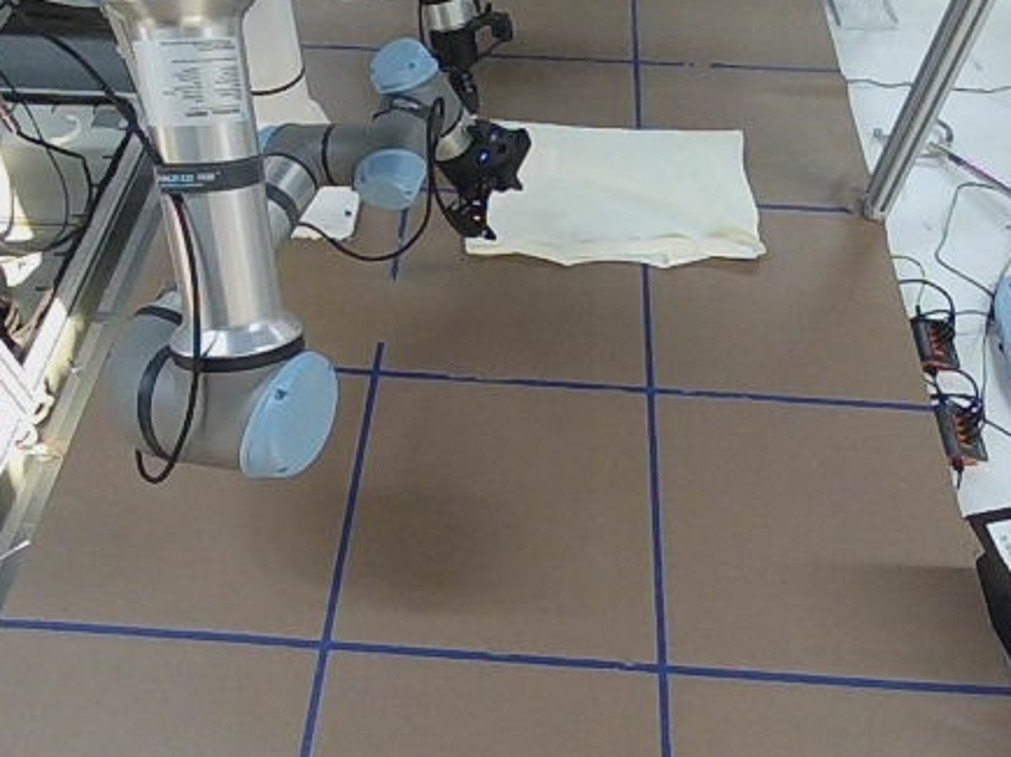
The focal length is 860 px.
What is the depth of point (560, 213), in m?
1.45
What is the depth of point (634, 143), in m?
1.53
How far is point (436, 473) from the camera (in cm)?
115.6
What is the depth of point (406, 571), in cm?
107.4
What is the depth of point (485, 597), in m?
1.06
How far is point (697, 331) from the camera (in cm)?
130.5
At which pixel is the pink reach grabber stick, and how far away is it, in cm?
(942, 147), 168.0 cm
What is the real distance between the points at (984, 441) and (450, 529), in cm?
81.7
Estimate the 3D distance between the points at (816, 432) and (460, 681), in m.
0.60
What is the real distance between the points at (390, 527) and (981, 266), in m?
1.15
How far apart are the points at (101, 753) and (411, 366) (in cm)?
62.3
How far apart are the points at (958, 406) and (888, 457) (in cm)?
21.1
